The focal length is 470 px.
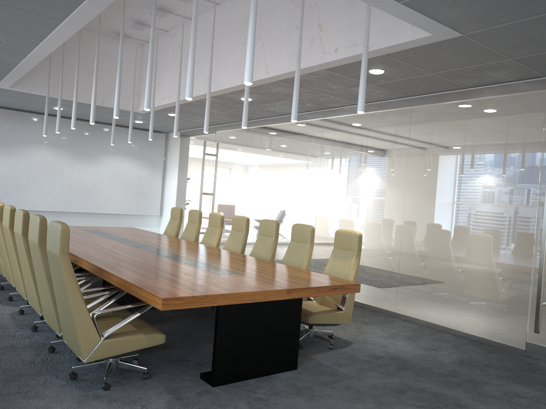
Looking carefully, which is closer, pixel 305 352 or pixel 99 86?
pixel 305 352

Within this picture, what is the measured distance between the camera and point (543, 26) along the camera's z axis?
171 inches

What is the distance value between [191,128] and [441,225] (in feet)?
26.5

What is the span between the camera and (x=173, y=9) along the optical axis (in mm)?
8470

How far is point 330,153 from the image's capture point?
8867 mm

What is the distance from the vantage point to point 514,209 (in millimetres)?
6138

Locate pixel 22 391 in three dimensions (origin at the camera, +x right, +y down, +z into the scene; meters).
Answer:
(-2.05, 1.54, 3.88)

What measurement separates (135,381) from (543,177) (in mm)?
5275

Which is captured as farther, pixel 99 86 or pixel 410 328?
pixel 99 86

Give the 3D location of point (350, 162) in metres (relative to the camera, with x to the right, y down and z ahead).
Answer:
(1.38, -0.75, 8.46)

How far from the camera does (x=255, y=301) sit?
4240mm

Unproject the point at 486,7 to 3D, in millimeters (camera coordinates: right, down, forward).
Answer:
(1821, -1684, 4042)

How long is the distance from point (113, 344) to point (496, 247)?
16.2 ft

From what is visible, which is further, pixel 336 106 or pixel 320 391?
pixel 336 106

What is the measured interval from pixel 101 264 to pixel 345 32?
3.88 m

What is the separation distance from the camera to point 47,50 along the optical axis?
633 cm

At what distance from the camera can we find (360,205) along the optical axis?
8.21m

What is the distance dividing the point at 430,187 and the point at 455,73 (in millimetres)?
1796

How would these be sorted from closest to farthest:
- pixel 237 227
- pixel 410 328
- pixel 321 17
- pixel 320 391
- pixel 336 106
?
pixel 320 391
pixel 321 17
pixel 410 328
pixel 237 227
pixel 336 106

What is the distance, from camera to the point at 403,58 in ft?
18.3

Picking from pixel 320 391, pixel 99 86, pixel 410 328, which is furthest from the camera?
pixel 99 86

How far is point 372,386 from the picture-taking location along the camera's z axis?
14.9ft

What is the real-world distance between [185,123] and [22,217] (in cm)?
742
